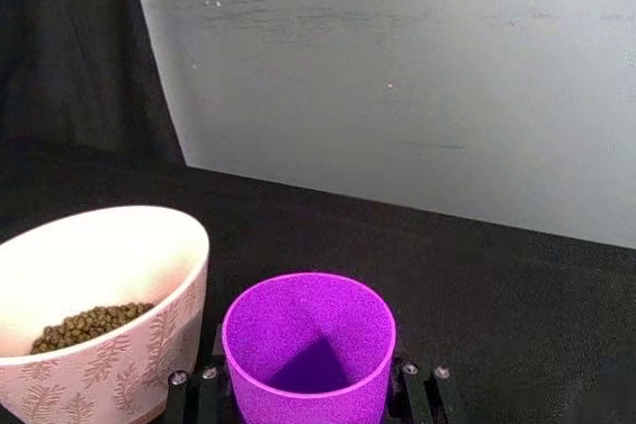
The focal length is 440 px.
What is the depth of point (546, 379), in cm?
23.5
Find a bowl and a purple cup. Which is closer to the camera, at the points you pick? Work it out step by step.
Bowl: at (84, 394), depth ≈ 18.3 cm
Purple cup: at (310, 337), depth ≈ 16.2 cm
Compare the depths: 16.2 < 18.3
Closer: purple cup
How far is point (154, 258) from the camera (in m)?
0.287
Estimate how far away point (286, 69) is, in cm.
77.8
